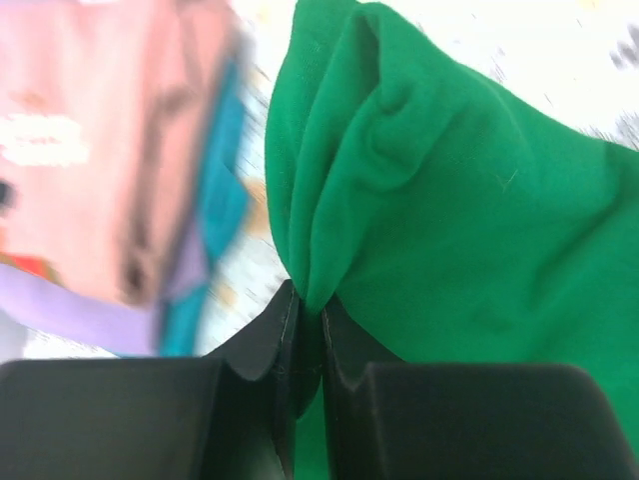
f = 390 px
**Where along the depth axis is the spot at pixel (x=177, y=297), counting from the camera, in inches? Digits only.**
10.6

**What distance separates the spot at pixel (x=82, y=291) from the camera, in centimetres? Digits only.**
24.5

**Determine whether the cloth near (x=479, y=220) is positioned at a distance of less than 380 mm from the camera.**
Yep

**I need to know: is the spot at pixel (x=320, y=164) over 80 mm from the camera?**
Yep

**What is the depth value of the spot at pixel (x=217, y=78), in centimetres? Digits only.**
24.9

